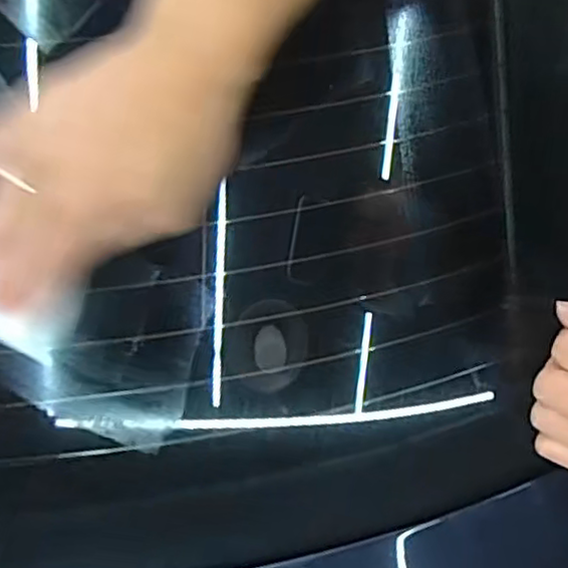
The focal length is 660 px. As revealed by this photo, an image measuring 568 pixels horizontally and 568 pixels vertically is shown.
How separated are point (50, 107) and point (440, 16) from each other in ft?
0.745

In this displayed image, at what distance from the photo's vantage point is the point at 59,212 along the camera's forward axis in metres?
0.330

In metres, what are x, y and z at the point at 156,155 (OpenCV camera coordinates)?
(-0.059, -0.063, 0.322)

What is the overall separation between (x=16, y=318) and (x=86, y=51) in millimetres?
148

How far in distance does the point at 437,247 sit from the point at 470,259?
44 mm

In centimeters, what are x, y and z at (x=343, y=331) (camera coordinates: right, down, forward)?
(7.5, 5.4, 80.0)

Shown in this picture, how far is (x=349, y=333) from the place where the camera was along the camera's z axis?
80.2cm

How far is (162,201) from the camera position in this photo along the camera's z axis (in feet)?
1.094

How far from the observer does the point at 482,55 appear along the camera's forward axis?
0.381 meters

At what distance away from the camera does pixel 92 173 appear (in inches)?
12.64

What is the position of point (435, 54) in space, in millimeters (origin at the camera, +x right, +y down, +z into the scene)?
(93, -140, 382)

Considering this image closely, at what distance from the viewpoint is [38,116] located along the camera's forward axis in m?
0.333

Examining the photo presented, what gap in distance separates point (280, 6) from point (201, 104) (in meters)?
0.060

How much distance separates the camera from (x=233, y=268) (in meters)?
0.797

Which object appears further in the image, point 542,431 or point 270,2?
point 542,431

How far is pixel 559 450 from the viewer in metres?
0.374

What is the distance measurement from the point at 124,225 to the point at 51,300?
0.215ft

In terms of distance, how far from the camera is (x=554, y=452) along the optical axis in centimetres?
37.6

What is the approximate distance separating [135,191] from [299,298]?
49.4 cm
